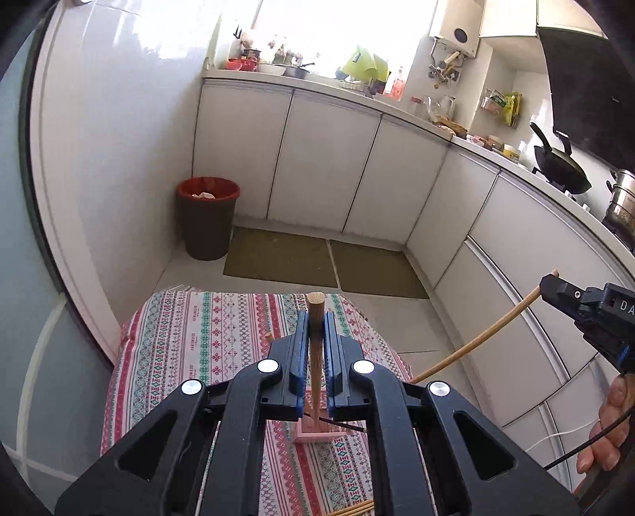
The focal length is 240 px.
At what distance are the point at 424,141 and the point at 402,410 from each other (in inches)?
48.72

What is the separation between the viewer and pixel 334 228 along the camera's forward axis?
4.225 feet

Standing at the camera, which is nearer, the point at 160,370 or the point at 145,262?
the point at 160,370

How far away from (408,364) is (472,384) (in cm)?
31.5

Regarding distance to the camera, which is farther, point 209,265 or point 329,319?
point 209,265

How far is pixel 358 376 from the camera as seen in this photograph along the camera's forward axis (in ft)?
0.244

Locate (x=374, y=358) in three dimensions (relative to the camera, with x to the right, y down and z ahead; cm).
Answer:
(12.5, 22.1, 50.2)

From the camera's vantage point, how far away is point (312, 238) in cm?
133.2

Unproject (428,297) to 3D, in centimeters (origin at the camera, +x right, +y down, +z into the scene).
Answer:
(57.6, 19.8, 117.2)

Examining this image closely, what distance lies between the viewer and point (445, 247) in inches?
40.80

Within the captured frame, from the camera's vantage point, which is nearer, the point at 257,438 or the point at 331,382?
the point at 257,438

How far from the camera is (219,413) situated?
62 millimetres

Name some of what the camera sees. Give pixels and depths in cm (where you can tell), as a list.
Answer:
- pink holder (316, 433)
- patterned tablecloth (191, 345): 40.7 cm
- red liner (227, 190)
- wok (560, 165)
- wooden chopstick (316, 345)

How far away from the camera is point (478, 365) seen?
722 mm

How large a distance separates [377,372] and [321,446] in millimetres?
368

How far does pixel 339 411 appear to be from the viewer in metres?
0.065

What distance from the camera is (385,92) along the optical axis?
1311mm

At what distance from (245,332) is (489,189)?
0.995 m
